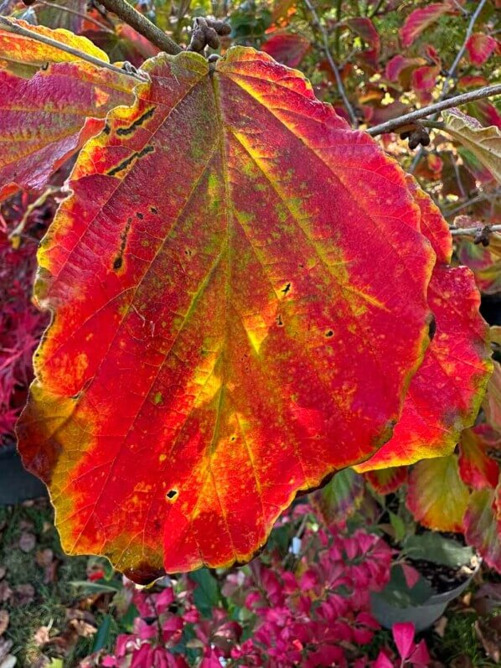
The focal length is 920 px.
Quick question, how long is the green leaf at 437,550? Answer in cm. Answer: around 11.5 cm
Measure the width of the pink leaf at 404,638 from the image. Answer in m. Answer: around 0.025 m
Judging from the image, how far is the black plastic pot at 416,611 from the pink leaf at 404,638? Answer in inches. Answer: around 15.7 in
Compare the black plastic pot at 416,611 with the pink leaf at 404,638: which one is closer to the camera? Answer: the pink leaf
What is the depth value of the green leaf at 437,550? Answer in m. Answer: around 1.544 m
